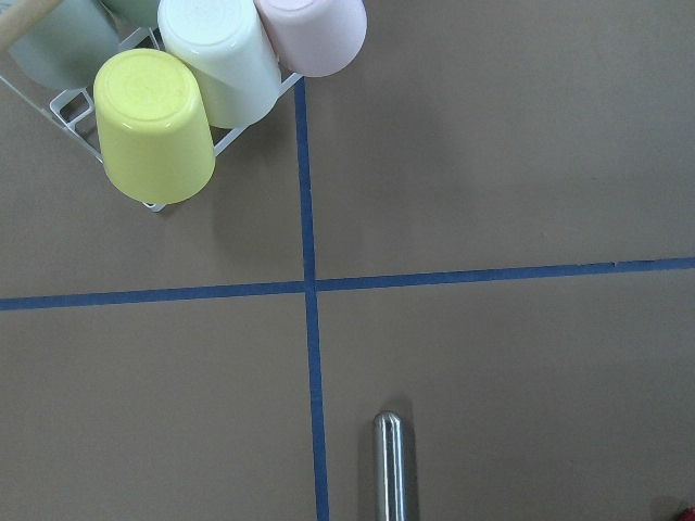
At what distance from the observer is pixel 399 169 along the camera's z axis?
0.446 metres

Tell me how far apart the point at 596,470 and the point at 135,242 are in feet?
1.407

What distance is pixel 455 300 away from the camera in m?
0.431

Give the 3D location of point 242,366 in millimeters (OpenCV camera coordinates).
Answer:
(-87, 85, 417)

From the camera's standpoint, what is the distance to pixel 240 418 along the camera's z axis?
0.411m

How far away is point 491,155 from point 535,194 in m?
0.052

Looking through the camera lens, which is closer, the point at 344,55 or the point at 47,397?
the point at 344,55

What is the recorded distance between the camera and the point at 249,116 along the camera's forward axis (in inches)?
14.01

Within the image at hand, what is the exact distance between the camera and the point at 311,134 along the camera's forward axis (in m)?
0.448

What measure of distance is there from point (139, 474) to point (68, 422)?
7.1cm

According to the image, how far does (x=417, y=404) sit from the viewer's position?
1.369ft

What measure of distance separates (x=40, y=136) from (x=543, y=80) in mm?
452

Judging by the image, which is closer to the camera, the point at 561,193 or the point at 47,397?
the point at 47,397

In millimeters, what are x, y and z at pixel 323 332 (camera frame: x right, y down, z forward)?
(-21, 58, 423)

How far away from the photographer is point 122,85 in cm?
28.3

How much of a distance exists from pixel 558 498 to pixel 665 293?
0.647ft

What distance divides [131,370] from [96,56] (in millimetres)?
242

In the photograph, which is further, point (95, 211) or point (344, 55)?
point (95, 211)

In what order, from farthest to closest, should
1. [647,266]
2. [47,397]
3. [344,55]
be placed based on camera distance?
[647,266] → [47,397] → [344,55]

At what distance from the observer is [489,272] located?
0.435 metres

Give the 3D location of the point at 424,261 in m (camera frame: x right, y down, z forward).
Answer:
(0.065, -0.002, 0.435)

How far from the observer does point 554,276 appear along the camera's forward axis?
436 mm

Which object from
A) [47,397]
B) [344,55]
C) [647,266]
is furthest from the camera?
[647,266]
